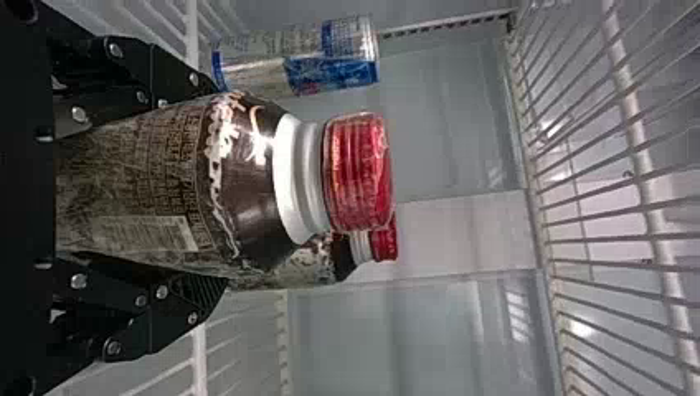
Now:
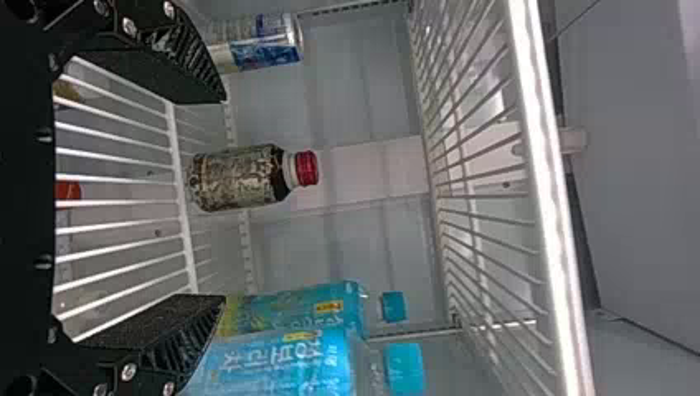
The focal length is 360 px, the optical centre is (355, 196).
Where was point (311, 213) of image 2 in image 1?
[370, 288]
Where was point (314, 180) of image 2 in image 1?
[394, 254]
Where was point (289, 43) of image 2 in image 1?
[366, 57]
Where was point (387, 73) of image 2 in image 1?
[474, 110]
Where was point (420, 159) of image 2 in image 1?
[523, 222]
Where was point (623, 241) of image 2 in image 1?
out of view
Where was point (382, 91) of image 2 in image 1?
[468, 132]
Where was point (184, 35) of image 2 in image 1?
moved
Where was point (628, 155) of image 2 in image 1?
out of view
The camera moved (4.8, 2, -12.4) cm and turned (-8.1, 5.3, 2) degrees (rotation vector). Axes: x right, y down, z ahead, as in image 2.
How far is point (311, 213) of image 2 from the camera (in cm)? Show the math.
Same point in image 1: (370, 288)
Lens distortion: small
Without the rotation = (370, 288) rotated by (8.1, -5.3, -2) degrees = (339, 235)
Disparity in x = 339 - 311 = 28 px
Pixels from centre = 339 - 355 = -16 px
Depth = (focal length · move right - pixels from centre · move ahead) / disparity = (360 · 4.8 - (-16) · (-12.4)) / 28 = (1728 - 198.4) / 28 = 1529.6 / 28 = 54.6 cm
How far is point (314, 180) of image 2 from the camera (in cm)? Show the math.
Same point in image 1: (394, 254)
Lens distortion: small
Without the rotation = (394, 254) rotated by (8.1, -5.3, -2) degrees = (361, 202)
Disparity in x = 361 - 314 = 47 px
Pixels from centre = 361 - 355 = 6 px
Depth = (focal length · move right - pixels from centre · move ahead) / disparity = (360 · 4.8 - 6 · (-12.4)) / 47 = (1728 - (-74.4)) / 47 = 1802.4 / 47 = 38.3 cm
